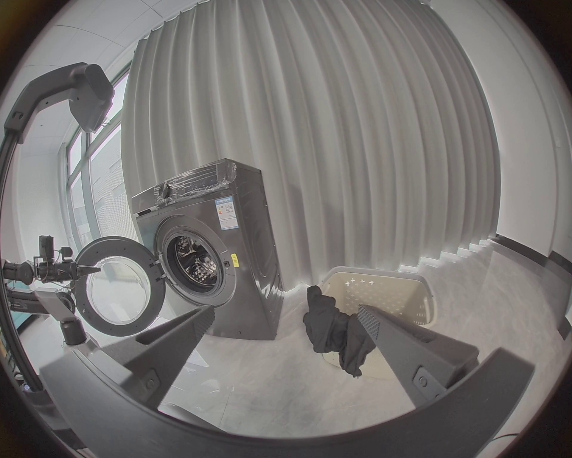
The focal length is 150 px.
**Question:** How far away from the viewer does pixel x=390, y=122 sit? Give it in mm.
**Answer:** Roughly 703 millimetres

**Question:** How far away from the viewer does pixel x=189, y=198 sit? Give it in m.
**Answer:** Roughly 0.500 metres

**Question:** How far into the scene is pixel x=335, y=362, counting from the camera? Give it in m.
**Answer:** Roughly 0.475 metres

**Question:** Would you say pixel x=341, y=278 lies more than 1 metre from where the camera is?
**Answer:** No

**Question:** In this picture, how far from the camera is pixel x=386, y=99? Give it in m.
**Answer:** Roughly 0.661 metres

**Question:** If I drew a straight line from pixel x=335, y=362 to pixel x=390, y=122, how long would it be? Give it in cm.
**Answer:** Roughly 126.3 centimetres

